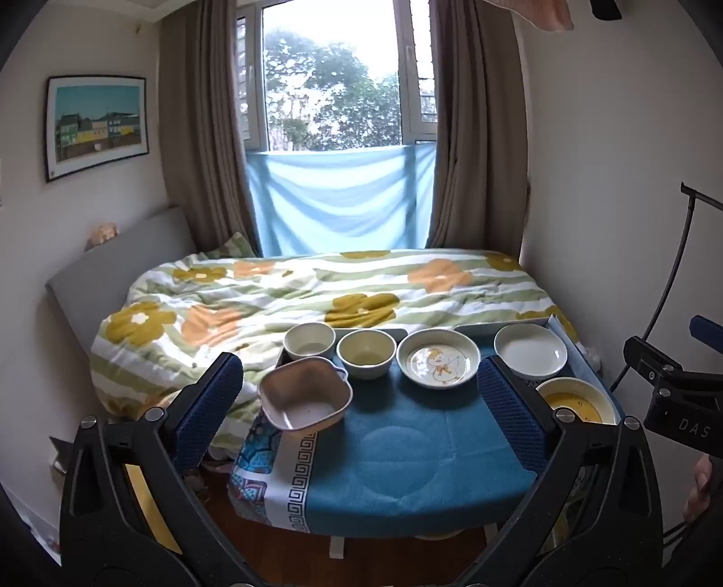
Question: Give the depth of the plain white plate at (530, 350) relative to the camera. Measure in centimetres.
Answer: 53.6

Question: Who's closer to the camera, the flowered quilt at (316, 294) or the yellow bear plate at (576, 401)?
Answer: yellow bear plate

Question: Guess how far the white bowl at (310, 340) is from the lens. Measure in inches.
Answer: 24.3

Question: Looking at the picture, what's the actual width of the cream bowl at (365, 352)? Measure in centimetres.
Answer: 11.4

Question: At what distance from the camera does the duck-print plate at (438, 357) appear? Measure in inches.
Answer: 22.6

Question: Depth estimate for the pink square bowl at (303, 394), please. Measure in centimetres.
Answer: 50.0

